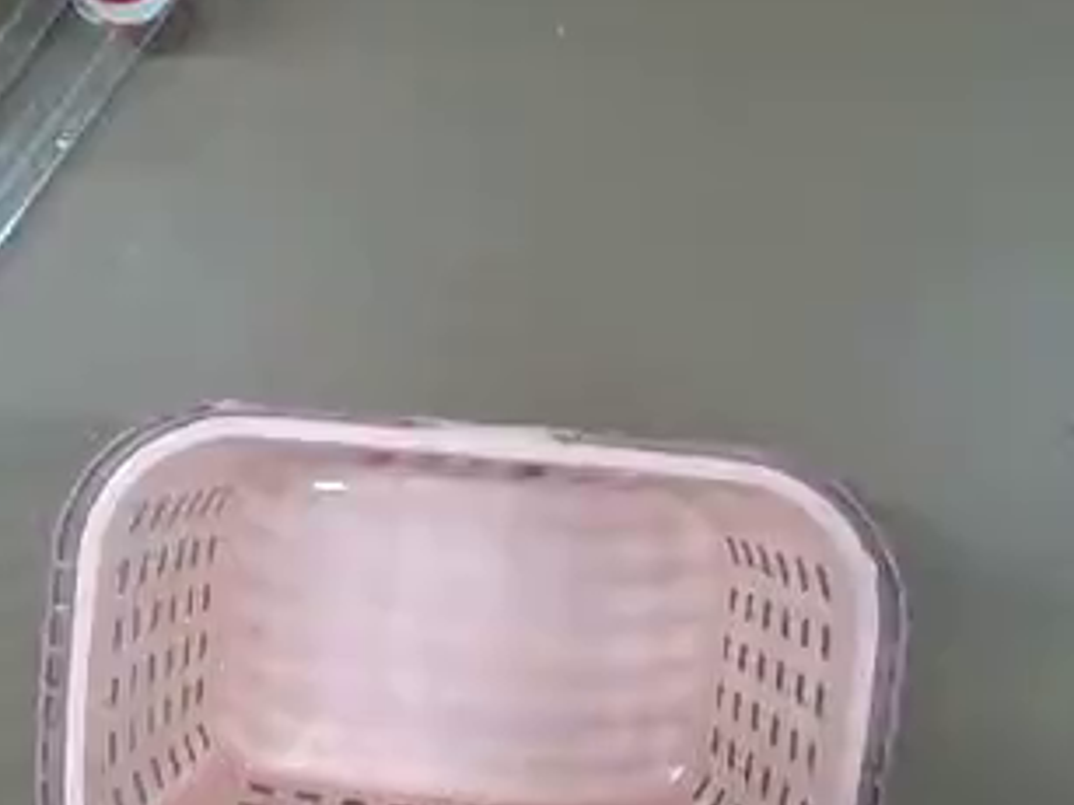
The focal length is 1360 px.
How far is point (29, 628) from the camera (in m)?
0.66
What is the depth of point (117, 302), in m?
0.64
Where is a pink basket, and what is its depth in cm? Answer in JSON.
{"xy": [407, 691], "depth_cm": 65.2}
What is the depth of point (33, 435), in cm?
64.6
